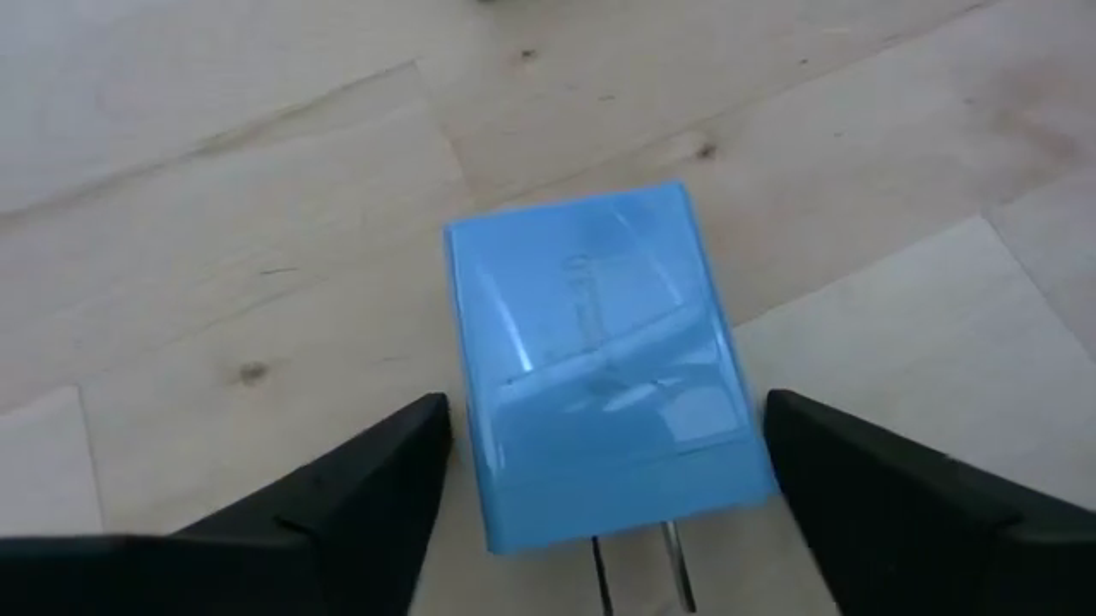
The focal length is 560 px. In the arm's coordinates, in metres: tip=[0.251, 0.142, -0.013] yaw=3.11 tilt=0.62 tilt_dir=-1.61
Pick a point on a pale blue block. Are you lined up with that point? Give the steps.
Pale blue block: pixel (598, 394)
Where the gripper would land if it went straight down: (603, 410)
Gap right in the picture ≈ -0.004 m
Gap up in the picture ≈ 0.000 m
Picture right, in the arm's axes = (cos(yaw), sin(yaw)) = (cos(3.11), sin(3.11)) = (-1.000, 0.032)
Picture up, in the arm's axes = (-sin(yaw), cos(yaw)) = (-0.032, -1.000)
Move = gap right × picture right + gap up × picture up = -0.004 × (-1.000, 0.032) + 0.000 × (-0.032, -1.000) = (0.004, 0.000) m
Goal = tip + move = (0.251, 0.142) + (0.004, 0.000) = (0.255, 0.142) m
Distance to move = √(0.004² + 0.000²) = 0.004 m
Lined up (within 0.02 m)? 0.004 < 0.02, so yes
